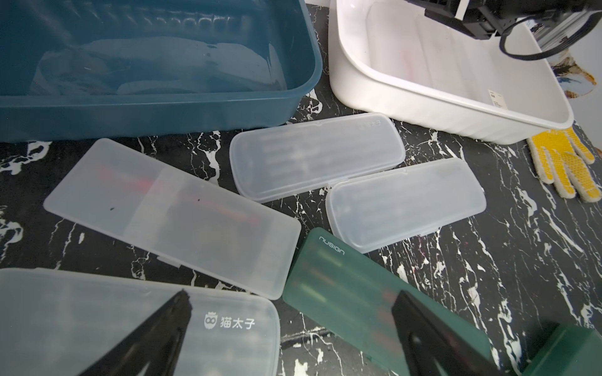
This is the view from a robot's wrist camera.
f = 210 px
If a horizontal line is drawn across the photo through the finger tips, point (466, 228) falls above it.
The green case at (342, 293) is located 11.1 centimetres from the end effector's fingertips.
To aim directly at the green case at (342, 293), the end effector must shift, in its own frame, down.
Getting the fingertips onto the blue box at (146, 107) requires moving 11.5 centimetres left, 6.3 centimetres up and 10.8 centimetres forward.
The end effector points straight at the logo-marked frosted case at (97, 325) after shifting 14.7 centimetres left and 7.2 centimetres down.
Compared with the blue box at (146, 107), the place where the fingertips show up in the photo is lower.
